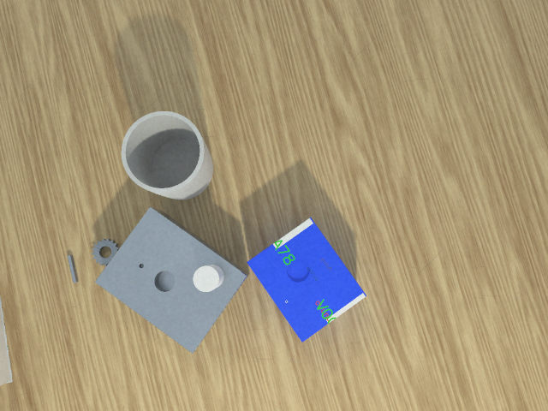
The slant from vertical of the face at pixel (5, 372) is 1 degree.
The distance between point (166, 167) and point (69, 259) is 16 cm.
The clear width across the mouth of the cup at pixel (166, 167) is 7 cm.
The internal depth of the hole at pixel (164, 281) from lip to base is 2 cm.
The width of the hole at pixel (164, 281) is 2 cm.
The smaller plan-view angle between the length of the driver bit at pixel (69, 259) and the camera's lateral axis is 75 degrees.
